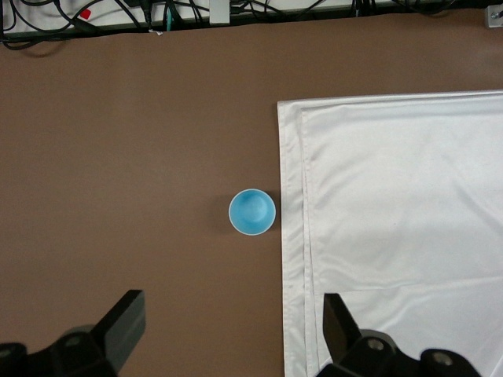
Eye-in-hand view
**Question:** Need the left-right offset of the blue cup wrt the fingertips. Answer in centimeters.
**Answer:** right: 0.7 cm

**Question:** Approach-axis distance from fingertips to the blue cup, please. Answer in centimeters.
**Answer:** approx. 40.3 cm

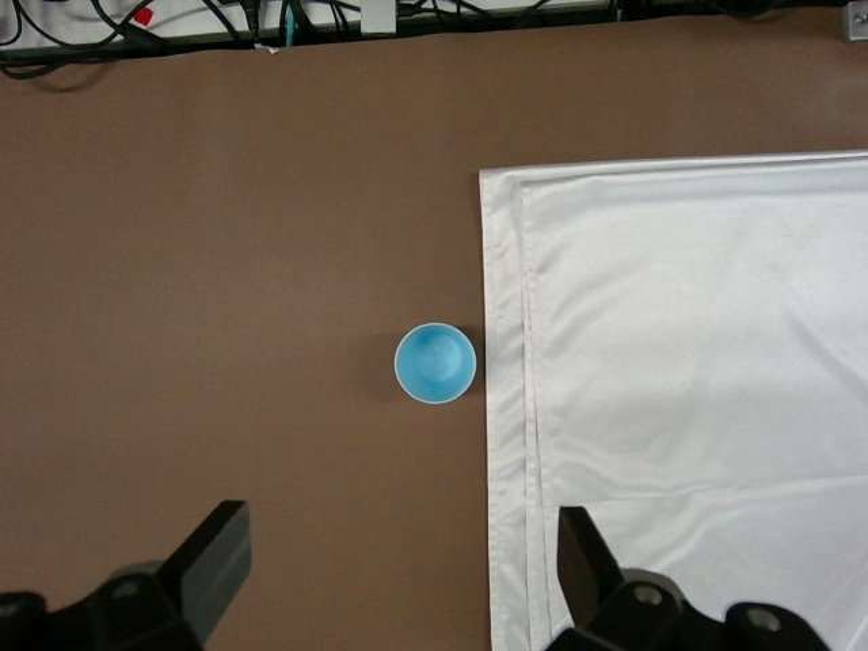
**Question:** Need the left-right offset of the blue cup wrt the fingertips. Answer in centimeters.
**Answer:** right: 0.7 cm

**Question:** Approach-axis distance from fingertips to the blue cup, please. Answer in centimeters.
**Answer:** approx. 39.8 cm

